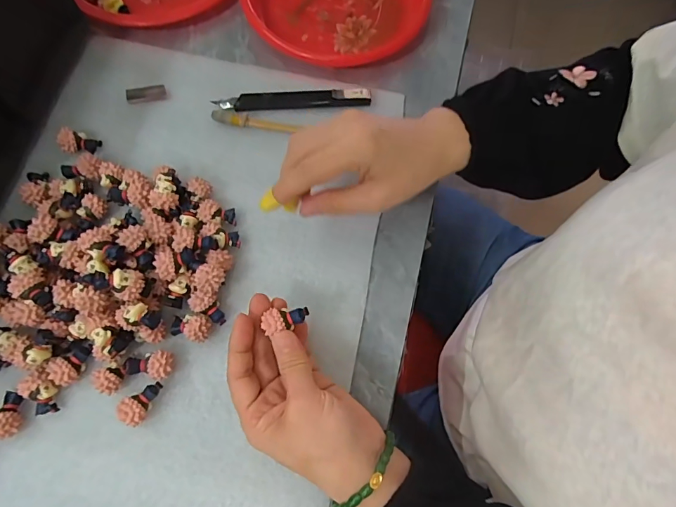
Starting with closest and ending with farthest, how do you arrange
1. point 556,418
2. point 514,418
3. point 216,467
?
point 556,418
point 514,418
point 216,467

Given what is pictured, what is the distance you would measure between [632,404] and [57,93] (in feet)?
1.562

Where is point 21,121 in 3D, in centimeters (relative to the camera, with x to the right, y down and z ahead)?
(-26.5, -11.0, 34.7)

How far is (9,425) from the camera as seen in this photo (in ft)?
0.912

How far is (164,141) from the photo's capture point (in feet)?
1.190

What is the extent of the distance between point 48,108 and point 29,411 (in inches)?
9.87

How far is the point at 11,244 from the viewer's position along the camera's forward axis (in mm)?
316

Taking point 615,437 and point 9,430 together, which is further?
point 9,430

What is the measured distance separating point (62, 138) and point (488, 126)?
341mm

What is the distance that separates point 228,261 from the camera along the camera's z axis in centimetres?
31.7

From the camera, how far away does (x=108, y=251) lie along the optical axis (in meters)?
0.286

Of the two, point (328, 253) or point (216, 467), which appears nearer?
point (216, 467)

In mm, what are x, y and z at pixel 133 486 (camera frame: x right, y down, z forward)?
(-139, 158, 281)

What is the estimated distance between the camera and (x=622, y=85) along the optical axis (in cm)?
30.2

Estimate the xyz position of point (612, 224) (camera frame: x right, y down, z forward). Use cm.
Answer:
(15.6, -1.7, 23.6)

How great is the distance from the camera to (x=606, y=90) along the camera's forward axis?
0.992 ft

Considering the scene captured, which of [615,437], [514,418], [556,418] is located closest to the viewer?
[615,437]

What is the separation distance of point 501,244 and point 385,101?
9.69 inches

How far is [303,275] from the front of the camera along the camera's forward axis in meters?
0.329

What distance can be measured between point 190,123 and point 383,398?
0.926ft

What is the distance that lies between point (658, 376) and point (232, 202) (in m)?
0.302

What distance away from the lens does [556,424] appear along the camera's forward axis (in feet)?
0.742

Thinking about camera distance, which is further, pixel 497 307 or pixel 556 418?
pixel 497 307
